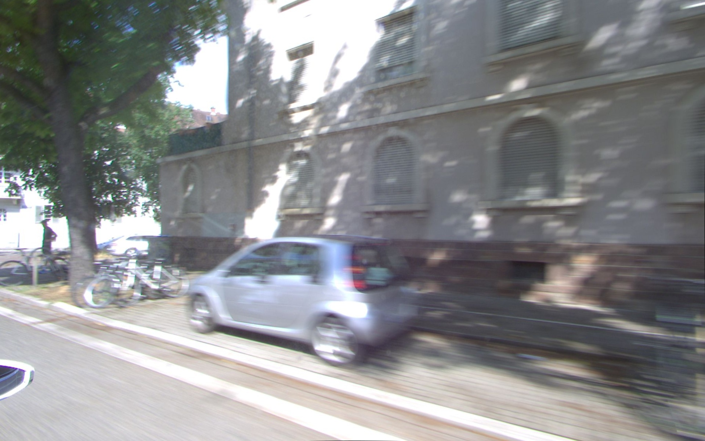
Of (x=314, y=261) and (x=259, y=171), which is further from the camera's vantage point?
(x=259, y=171)

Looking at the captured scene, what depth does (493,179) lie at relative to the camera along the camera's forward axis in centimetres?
768

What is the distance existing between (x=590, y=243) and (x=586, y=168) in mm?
1372

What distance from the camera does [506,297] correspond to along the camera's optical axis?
748cm

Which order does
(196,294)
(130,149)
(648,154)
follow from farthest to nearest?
1. (130,149)
2. (648,154)
3. (196,294)

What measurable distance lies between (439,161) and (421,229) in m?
1.59

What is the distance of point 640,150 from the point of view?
6.42 metres

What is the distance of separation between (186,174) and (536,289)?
12.3 meters

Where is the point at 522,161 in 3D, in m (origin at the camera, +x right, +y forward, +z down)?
(3.55, 7.54, -1.33)

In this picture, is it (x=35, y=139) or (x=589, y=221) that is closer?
(x=589, y=221)

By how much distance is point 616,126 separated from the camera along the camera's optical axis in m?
6.59

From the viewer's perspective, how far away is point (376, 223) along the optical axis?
30.3 ft

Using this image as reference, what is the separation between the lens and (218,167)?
12.6 metres

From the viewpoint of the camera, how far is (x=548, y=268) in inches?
286

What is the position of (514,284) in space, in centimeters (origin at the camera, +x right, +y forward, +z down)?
(332, 741, 112)

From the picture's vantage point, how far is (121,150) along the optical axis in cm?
2084

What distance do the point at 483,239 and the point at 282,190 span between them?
19.7 ft

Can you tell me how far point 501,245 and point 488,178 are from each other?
55.5 inches

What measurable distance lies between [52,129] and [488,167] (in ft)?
35.1

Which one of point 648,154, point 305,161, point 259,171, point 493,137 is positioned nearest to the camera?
point 648,154

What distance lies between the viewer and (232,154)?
1220 centimetres

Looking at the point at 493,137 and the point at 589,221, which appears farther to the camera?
the point at 493,137

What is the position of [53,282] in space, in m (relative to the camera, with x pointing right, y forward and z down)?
(-8.65, 10.41, 1.52)
